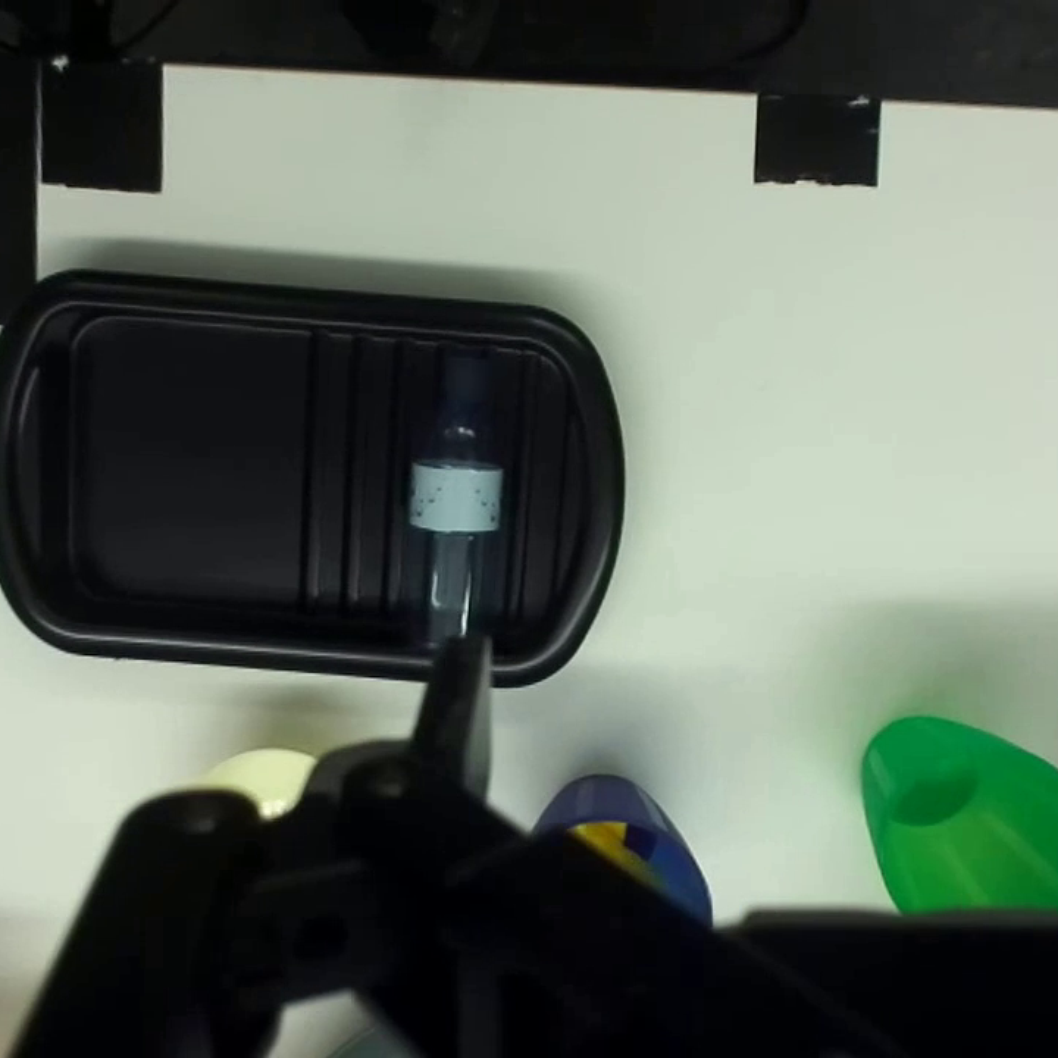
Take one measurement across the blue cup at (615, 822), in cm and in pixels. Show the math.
Physical size ≈ 7.0 cm
Edge pixels: (558, 792), (699, 868)
Size in pixels = √((699 − 558)² + (868 − 792)²) = 160 px
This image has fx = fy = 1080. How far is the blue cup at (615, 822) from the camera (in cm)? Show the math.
Distance from the camera = focal length × physical size ÷ size in pixels = 1080 × 7.0 ÷ 160 = 47.2 cm
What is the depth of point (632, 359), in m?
0.45
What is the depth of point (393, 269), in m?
0.45
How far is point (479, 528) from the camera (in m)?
0.42
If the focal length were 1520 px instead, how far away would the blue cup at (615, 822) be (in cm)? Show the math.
Distance from the camera = focal length × physical size ÷ size in pixels = 1520 × 7.0 ÷ 160 = 66.5 cm
